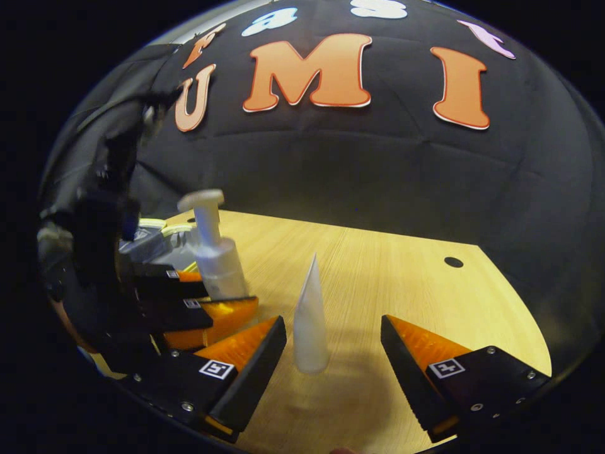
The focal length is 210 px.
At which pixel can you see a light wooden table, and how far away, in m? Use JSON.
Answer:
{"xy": [404, 284], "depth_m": 0.331}

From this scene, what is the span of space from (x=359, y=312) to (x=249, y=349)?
22.7cm

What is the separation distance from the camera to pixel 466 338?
18.1cm

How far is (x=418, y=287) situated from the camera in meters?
0.318

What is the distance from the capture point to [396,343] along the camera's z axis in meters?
0.097

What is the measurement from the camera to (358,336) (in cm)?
23.3

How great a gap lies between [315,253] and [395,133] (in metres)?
0.378

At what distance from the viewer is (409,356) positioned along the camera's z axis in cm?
7.6

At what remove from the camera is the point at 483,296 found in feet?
0.834

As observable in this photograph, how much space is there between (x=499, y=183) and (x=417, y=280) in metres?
0.393

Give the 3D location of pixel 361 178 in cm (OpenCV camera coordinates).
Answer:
(15.1, -14.5, 50.3)

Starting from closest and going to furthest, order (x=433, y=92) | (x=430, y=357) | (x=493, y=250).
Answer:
(x=430, y=357) → (x=433, y=92) → (x=493, y=250)

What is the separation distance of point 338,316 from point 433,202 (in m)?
0.415

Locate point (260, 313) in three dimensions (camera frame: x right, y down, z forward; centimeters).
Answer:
(-6.8, 14.8, 28.1)

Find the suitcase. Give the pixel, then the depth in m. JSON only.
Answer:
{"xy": [159, 242], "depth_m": 0.413}

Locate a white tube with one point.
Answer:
(310, 322)

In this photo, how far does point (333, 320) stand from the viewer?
266 mm

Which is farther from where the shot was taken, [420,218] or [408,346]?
[420,218]

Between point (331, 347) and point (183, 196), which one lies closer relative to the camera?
point (331, 347)

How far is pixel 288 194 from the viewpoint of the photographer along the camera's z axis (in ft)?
2.013
